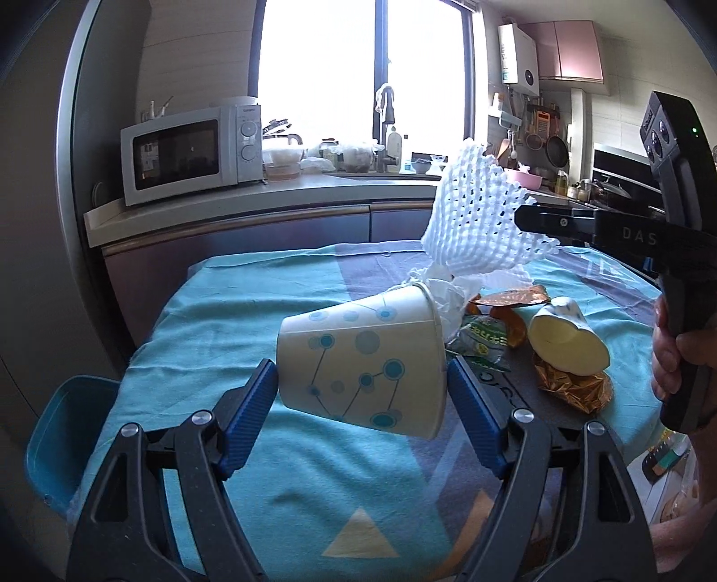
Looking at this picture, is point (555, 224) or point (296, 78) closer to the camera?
point (555, 224)

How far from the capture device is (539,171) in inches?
60.94

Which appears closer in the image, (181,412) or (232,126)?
(181,412)

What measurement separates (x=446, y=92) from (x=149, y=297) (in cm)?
187.2

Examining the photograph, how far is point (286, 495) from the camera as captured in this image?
120 mm

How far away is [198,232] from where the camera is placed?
55.7cm

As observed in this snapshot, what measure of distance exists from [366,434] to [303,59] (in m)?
1.483

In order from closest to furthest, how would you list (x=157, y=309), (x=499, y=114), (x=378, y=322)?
(x=378, y=322) → (x=157, y=309) → (x=499, y=114)

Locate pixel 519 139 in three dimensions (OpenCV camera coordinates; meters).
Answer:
(1.131, -1.071, 1.526)

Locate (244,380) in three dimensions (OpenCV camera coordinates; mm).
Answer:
(-93, 73, 198)

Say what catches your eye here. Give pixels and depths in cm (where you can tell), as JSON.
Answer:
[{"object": "blue bin", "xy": [58, 438]}, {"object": "gold foil wrapper", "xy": [573, 387], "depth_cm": 17.7}, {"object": "dotted paper cup", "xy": [359, 363], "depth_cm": 10.3}, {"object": "microwave", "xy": [188, 155], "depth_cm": 61.6}, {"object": "crumpled tissue", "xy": [448, 291]}, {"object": "green wrapper", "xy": [482, 336]}]

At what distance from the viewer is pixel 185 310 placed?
276 mm

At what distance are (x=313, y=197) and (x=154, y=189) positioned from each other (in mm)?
500

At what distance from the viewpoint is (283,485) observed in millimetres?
126

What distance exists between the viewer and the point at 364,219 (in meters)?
0.739

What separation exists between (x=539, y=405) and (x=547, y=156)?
2127 mm

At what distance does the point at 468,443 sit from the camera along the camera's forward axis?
154mm

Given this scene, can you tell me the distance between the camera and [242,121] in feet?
2.127
